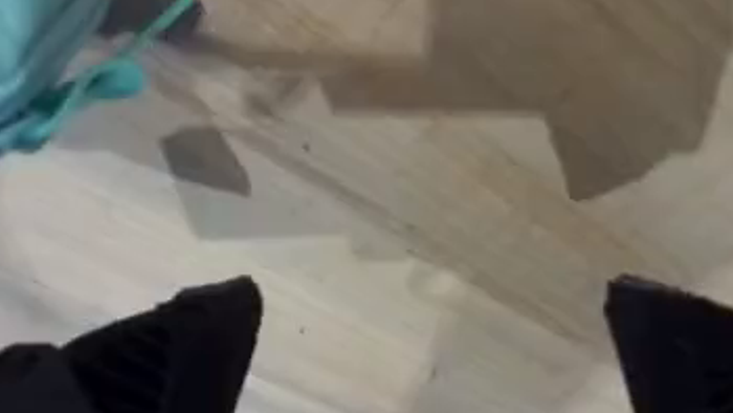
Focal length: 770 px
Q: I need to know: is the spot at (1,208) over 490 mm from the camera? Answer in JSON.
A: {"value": false}
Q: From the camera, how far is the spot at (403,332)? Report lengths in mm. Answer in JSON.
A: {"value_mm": 267}
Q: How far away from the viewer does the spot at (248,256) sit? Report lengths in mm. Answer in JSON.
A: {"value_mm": 247}
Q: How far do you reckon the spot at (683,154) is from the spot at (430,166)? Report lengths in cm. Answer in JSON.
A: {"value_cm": 7.1}
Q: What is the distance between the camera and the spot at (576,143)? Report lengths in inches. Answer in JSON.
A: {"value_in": 8.2}
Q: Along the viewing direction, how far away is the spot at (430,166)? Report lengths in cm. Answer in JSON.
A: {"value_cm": 21.8}
